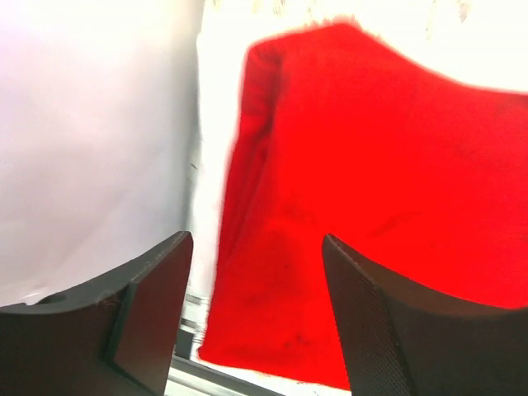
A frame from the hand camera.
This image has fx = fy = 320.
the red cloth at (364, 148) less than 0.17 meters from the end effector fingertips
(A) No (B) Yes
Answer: B
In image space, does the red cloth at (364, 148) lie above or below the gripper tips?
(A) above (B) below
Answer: A
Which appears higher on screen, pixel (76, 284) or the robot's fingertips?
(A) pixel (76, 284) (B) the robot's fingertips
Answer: B
